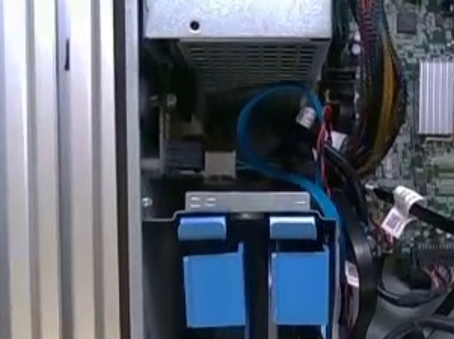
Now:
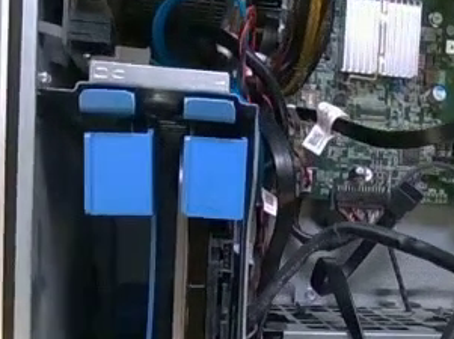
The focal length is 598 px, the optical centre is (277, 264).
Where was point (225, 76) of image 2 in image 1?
[305, 195]
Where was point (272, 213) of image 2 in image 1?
[355, 286]
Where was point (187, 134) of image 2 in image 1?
[274, 251]
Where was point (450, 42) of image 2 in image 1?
out of view
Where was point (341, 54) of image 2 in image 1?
[416, 118]
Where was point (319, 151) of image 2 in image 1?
[397, 233]
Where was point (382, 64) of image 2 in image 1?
out of view
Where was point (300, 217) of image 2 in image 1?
[384, 276]
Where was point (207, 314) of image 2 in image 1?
out of view
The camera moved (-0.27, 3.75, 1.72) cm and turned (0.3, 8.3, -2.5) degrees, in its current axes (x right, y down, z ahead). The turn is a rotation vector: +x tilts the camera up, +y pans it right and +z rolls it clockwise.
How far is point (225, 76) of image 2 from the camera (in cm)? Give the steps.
Match in image 1: (305, 195)
Lens distortion: small
With the camera's turn undone = (305, 195) rotated by (-0.3, -8.3, 2.5) degrees = (221, 197)
Parallax in y = 197 - 76 = 121 px
Pixels from centre = 197 - 264 = -67 px
Depth = (focal length * move down - pixels from centre * move ahead) / parallax = (598 * 3.75 - (-67) * 1.72) / 121 = (2242.5 - (-115.24)) / 121 = 2357.74 / 121 = 19.5 cm
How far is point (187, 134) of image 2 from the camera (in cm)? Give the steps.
Match in image 1: (274, 251)
Lens distortion: small
With the camera's turn undone = (274, 251) rotated by (-0.3, -8.3, 2.5) degrees = (187, 252)
Parallax in y = 252 - 134 = 118 px
Pixels from centre = 252 - 264 = -12 px
Depth = (focal length * move down - pixels from centre * move ahead) / parallax = (598 * 3.75 - (-12) * 1.72) / 118 = (2242.5 - (-20.64)) / 118 = 2263.14 / 118 = 19.2 cm
